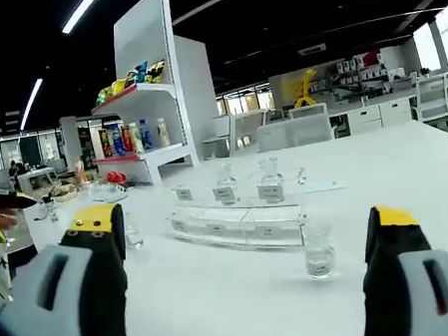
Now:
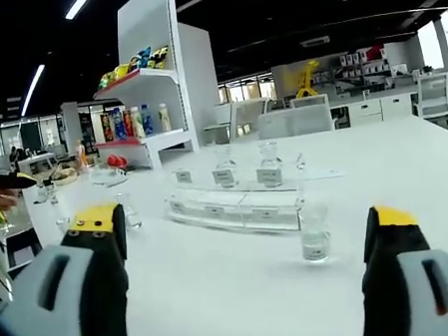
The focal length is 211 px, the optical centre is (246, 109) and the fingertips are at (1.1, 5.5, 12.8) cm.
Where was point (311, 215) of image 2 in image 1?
[315, 232]
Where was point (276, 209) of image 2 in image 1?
[279, 225]
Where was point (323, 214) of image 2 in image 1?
[327, 231]
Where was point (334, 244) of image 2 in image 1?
[338, 259]
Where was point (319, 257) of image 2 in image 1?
[323, 273]
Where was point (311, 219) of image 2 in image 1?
[314, 236]
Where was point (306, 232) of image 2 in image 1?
[310, 249]
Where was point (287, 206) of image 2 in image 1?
[290, 222]
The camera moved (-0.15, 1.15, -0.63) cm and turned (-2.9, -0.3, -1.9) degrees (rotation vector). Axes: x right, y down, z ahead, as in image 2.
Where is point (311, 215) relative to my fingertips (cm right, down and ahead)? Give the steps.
In image 1: (315, 232)
Lens distortion: too large to triangulate
Depth ≈ 23.6 cm
Right of the camera ≈ 8.4 cm
Down from the camera ≈ 13.7 cm
Offset = (right, down, depth) - fingertips = (8.4, 13.7, 23.6) - (1.1, 5.5, 12.8) = (7.3, 8.2, 10.8) cm
If I closed now, would that point be between the fingertips? no
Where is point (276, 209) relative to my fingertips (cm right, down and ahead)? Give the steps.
In image 1: (279, 225)
Lens distortion: too large to triangulate
Depth ≈ 34.9 cm
Right of the camera ≈ 5.6 cm
Down from the camera ≈ 18.3 cm
Offset = (right, down, depth) - fingertips = (5.6, 18.3, 34.9) - (1.1, 5.5, 12.8) = (4.5, 12.8, 22.1) cm
If I closed now, would that point be between the fingertips? no
